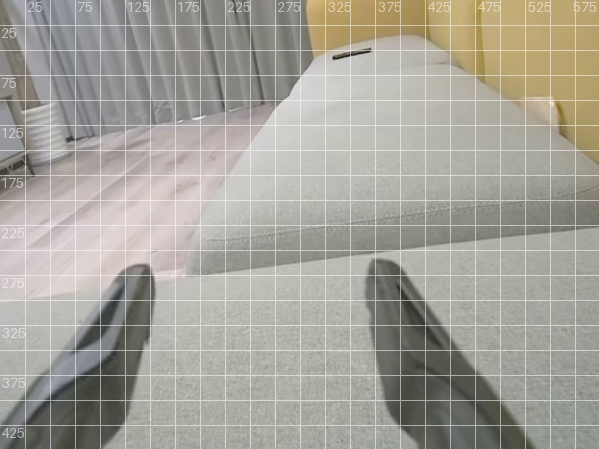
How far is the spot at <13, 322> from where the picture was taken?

48.0cm

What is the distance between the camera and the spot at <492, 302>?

36.5cm

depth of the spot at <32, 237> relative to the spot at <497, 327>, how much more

162.8cm

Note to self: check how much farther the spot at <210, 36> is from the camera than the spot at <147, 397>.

346.1cm

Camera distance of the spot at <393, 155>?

77.2cm

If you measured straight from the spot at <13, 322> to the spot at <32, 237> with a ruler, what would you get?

166.6cm

